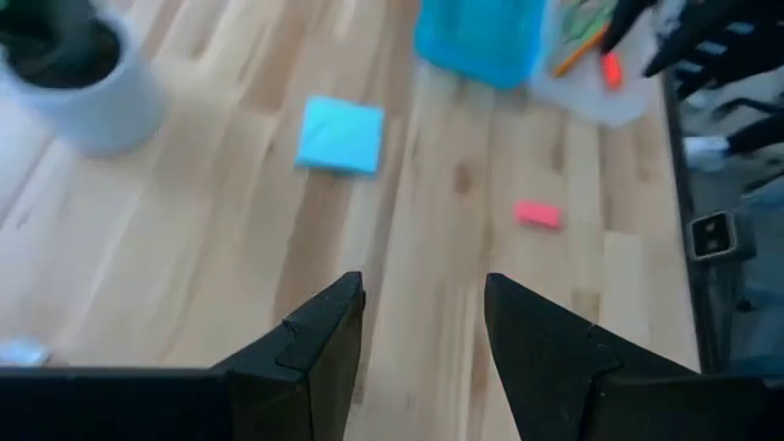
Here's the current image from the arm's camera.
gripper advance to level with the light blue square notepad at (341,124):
317 millimeters
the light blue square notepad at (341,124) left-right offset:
left: 66 millimeters
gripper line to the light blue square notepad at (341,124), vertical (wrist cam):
up: 13 millimeters
